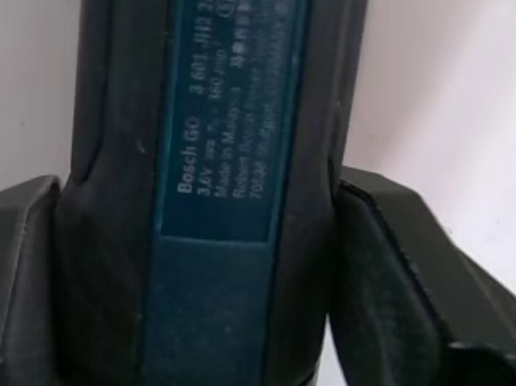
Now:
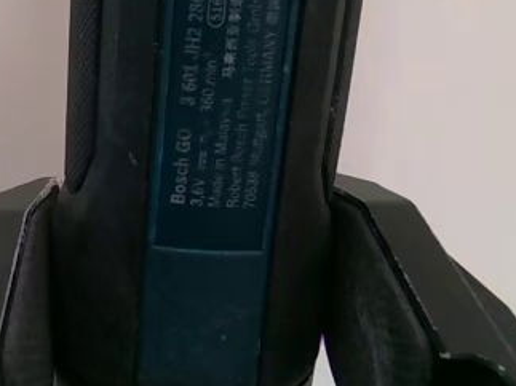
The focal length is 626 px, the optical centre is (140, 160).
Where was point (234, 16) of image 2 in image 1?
moved
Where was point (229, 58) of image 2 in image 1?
moved
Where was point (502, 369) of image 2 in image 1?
on the gripper
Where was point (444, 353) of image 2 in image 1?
on the gripper
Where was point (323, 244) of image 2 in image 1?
on the gripper
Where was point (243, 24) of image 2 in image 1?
moved
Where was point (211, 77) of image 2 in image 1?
moved
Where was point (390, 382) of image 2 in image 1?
on the gripper
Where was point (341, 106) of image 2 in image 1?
on the gripper
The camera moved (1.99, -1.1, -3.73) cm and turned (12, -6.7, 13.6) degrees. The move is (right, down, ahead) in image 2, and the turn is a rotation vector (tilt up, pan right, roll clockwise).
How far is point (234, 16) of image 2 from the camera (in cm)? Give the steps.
In image 1: it moved, so can't triangulate
Depth ≈ 6.5 cm
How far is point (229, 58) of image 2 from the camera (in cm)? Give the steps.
In image 1: it moved, so can't triangulate
Depth ≈ 6.6 cm
